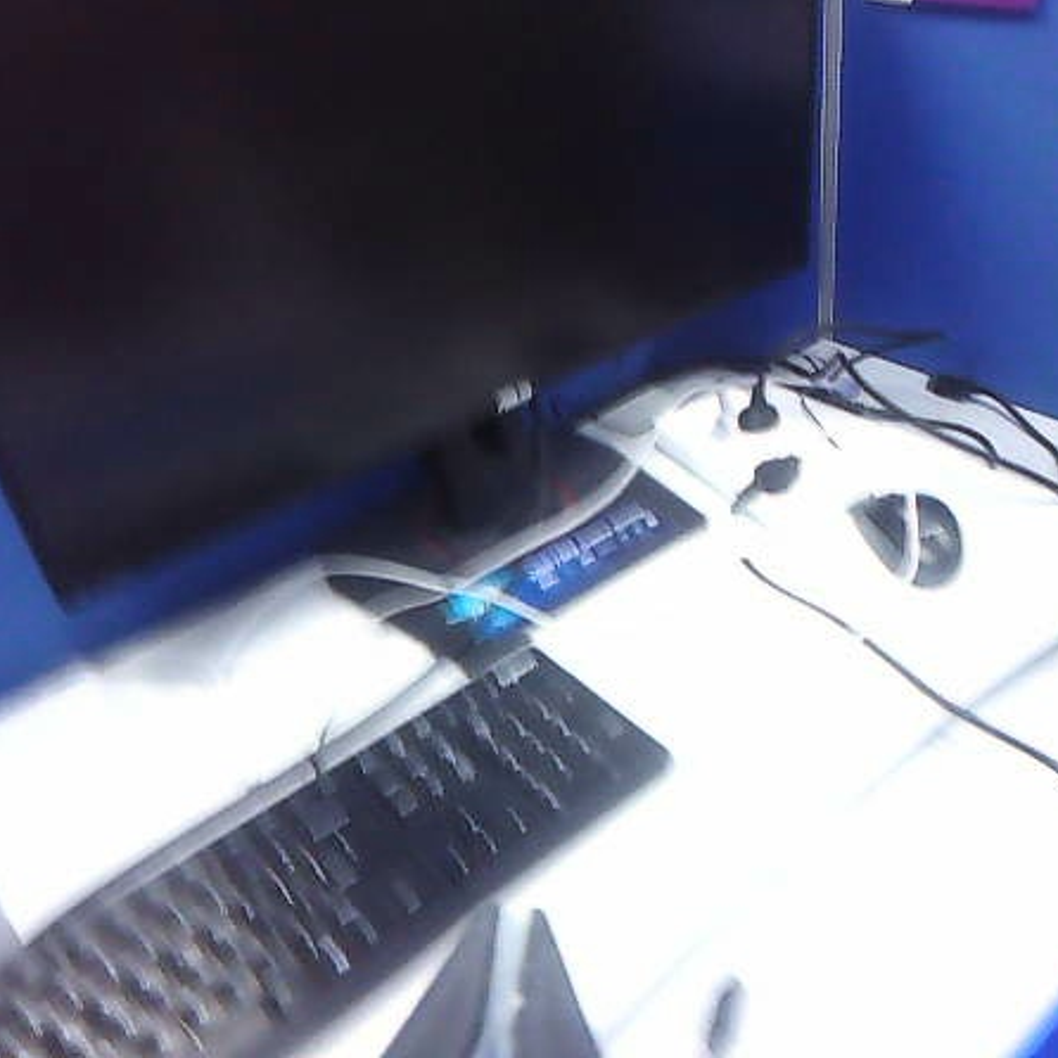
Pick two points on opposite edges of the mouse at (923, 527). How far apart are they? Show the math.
Actual span ≈ 6.1 cm
Opposite edges: (879, 557), (951, 509)
Span in the image = √((951 - 879)² + (557 - 509)²) = 87 px
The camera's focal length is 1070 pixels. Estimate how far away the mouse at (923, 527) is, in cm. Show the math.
Distance from the camera = focal length · actual span / span in the image = 1070 · 6.1 / 87 = 75.0 cm
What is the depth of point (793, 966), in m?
0.562
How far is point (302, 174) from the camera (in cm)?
58.2
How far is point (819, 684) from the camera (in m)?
0.689
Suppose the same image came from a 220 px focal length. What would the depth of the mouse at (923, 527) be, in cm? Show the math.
Distance from the camera = focal length · actual span / span in the image = 220 · 6.1 / 87 = 15.4 cm
